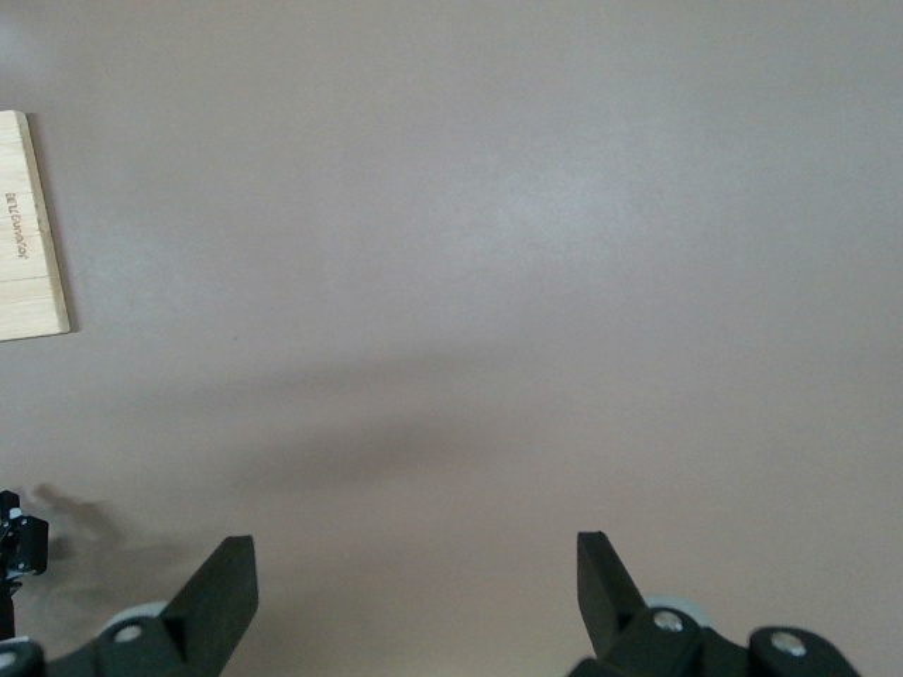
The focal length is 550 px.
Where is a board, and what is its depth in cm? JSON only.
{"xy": [33, 303], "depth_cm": 59.1}
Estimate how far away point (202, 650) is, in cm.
11.8
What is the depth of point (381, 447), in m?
0.618
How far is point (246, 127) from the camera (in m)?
0.575
